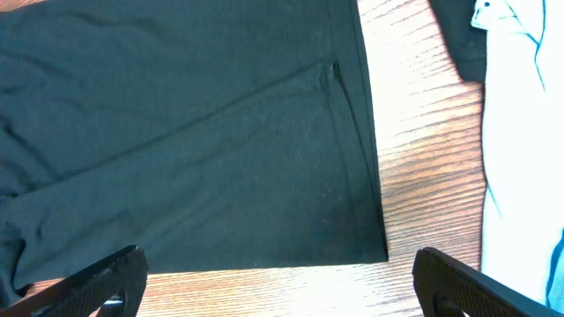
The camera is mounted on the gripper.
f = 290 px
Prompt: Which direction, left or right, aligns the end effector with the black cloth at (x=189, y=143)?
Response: left

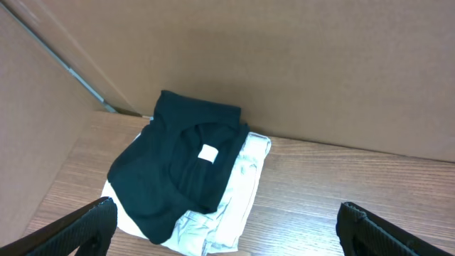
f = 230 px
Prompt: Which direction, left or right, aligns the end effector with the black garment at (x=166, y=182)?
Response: left

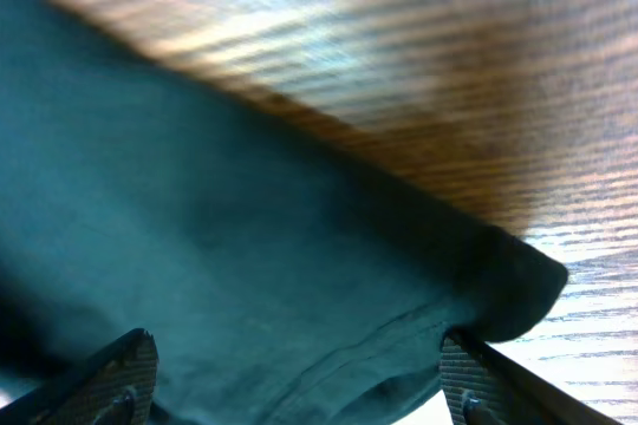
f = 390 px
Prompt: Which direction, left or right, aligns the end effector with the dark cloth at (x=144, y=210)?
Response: left

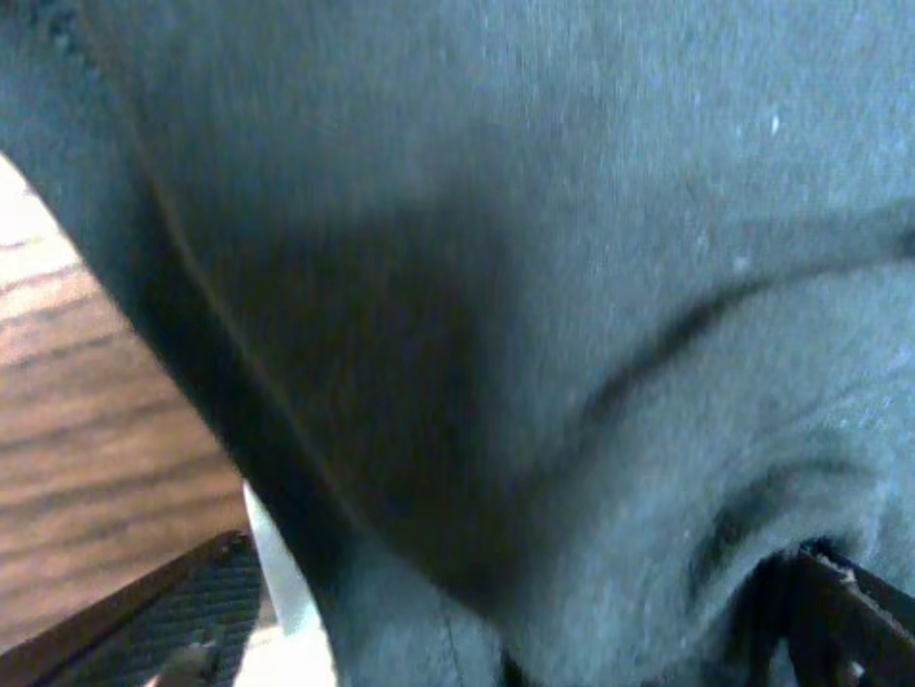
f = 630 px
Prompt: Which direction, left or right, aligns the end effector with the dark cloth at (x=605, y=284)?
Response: right

